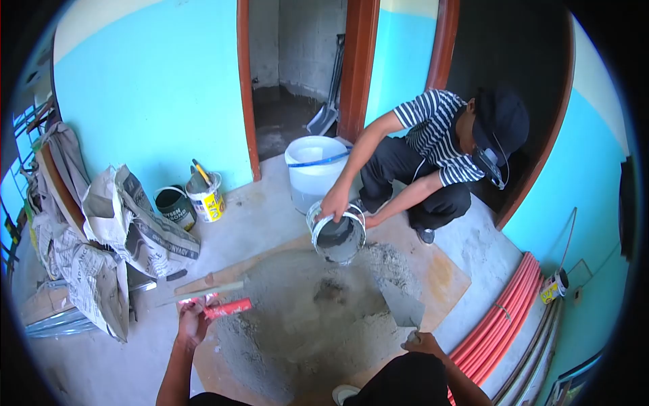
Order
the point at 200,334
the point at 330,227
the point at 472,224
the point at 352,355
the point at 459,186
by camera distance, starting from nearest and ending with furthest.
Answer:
the point at 200,334, the point at 352,355, the point at 459,186, the point at 330,227, the point at 472,224

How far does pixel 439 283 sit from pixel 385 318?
1.152 feet

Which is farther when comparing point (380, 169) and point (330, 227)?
point (330, 227)

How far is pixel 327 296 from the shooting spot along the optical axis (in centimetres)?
73.7

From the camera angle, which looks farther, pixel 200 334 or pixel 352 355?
pixel 352 355

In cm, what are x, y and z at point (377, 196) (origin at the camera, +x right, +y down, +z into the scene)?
(28.1, -4.8, 95.1)

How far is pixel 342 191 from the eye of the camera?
1.912 feet

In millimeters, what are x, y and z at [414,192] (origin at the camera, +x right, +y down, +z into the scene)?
(372, -52, 737)

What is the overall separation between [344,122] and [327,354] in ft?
4.96

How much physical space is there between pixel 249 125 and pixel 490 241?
1.54 metres

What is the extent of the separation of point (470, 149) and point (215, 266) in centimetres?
101.6

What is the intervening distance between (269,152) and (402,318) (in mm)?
1377

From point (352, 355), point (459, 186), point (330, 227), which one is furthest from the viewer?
point (330, 227)

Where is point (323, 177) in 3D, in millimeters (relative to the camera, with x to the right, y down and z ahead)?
(24, -123, 869)

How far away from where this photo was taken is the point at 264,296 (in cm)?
68.3

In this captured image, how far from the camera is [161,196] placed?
78.3 centimetres

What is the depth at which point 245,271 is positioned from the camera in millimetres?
779

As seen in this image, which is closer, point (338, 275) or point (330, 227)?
point (338, 275)

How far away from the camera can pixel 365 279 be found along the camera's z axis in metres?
0.78

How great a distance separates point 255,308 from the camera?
2.102 feet

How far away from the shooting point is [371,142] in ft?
1.95

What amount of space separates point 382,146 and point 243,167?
2.500ft

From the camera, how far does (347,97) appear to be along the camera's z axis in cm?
138.6
